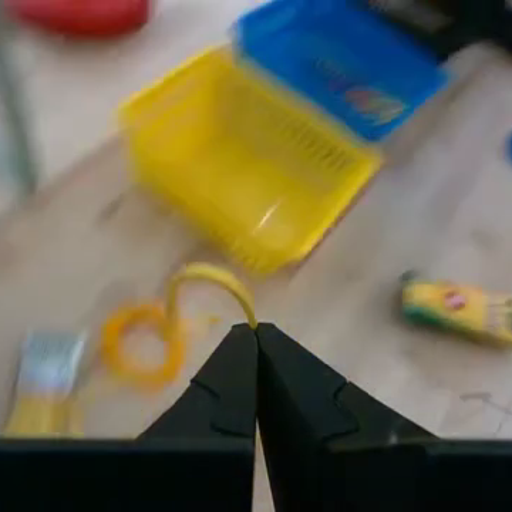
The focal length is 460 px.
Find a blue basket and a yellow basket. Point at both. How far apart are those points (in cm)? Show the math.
Blue basket: pixel (324, 43), depth ≈ 42.8 cm
Yellow basket: pixel (245, 157), depth ≈ 36.6 cm
Difference across the image ≈ 14.4 cm
Depth difference = 42.8 - 36.6 = 6.2 cm
Distance = sqrt(difference across the image^2 + depth difference^2) = sqrt(14.4^2 + 6.2^2) = 15.7 cm
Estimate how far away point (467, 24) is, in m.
0.47
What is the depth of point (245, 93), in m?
0.34
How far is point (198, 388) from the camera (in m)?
0.07
